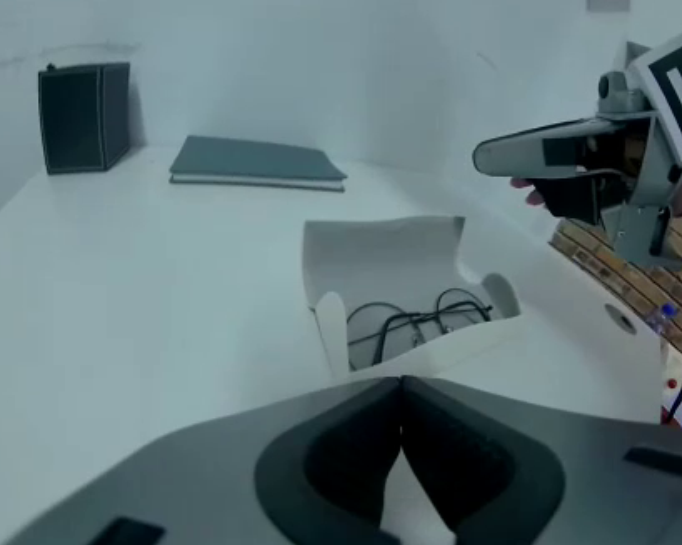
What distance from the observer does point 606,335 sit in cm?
23.1

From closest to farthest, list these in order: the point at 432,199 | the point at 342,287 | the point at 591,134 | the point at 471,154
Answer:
1. the point at 591,134
2. the point at 342,287
3. the point at 432,199
4. the point at 471,154

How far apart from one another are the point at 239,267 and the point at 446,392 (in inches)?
7.08

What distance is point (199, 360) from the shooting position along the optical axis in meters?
0.14

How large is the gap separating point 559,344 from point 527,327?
0.05 meters

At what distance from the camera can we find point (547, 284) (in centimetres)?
30.0

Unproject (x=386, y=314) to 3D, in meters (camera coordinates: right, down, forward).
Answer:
(0.036, 0.034, 0.201)

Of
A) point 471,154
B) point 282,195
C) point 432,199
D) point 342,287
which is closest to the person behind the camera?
point 342,287

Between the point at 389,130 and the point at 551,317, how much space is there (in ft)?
1.50

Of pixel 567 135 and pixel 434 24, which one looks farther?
pixel 434 24

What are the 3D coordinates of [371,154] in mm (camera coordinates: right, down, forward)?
(56, -251, 498)

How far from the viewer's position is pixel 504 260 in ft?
1.06

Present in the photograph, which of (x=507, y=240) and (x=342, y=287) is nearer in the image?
(x=342, y=287)

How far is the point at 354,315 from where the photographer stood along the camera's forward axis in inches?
7.68

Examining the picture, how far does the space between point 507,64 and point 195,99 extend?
0.70 meters

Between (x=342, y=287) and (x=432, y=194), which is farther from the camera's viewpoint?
(x=432, y=194)

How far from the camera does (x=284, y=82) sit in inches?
14.01

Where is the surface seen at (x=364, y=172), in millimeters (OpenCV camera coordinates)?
(39, -188, 451)

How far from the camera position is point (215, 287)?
7.38 inches

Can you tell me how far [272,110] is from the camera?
1.254 ft

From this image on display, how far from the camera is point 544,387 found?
16.4 cm

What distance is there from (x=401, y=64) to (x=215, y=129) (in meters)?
0.35

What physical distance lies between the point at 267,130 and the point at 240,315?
35.9cm
